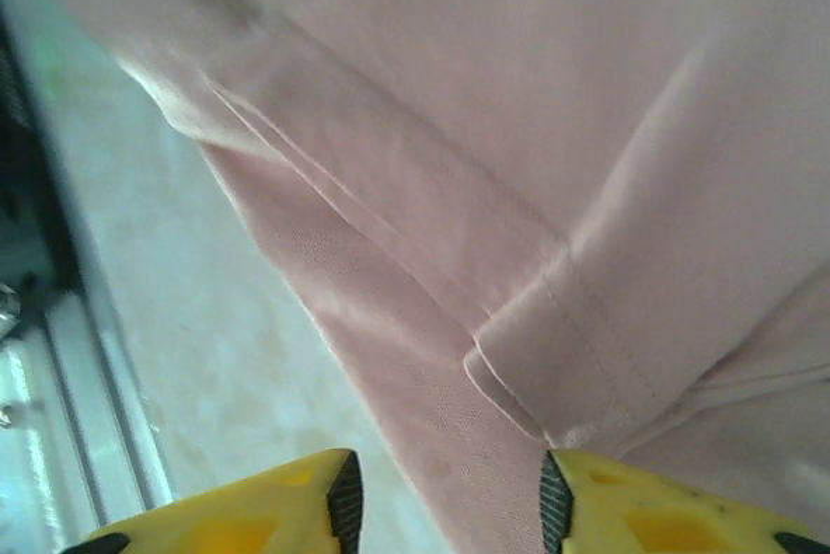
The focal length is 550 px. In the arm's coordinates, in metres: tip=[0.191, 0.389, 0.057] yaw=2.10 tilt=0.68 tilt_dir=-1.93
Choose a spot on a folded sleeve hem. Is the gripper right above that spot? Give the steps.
Folded sleeve hem: pixel (561, 347)
Going straight down, the gripper lands at: (511, 439)
Error right in the image: about 0.011 m
Error up in the image: about 0.020 m
Image right, in the arm's axes = (cos(yaw), sin(yaw)) = (cos(2.10), sin(2.10)) = (-0.505, 0.863)
Image up, in the arm's axes = (-sin(yaw), cos(yaw)) = (-0.863, -0.505)
Move = error right * image right + error up * image up = 0.011 * (-0.505, 0.863) + 0.020 * (-0.863, -0.505) = (-0.023, -0.001) m
Goal = tip + move = (0.191, 0.389) + (-0.023, -0.001) = (0.168, 0.388) m
Length of the move = sqrt((-0.023)^2 + (-0.001)^2) = 0.023 m
Lined up (within 0.02 m)? 0.023 >= 0.02, so no
